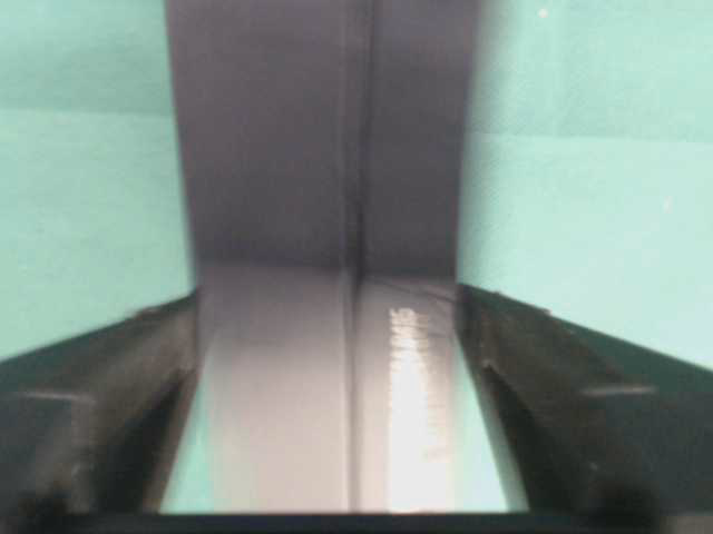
range to the point at (x=491, y=372) (meters)	0.138
distance camera to the point at (x=152, y=397) (meters)	0.114
the point at (x=609, y=186) or the point at (x=564, y=411) farther away	point at (x=609, y=186)
the point at (x=40, y=475) depth estimate (meters)	0.080
the point at (x=40, y=475) distance from the point at (x=635, y=348) (meters)	0.082
range to the point at (x=635, y=348) (meters)	0.105
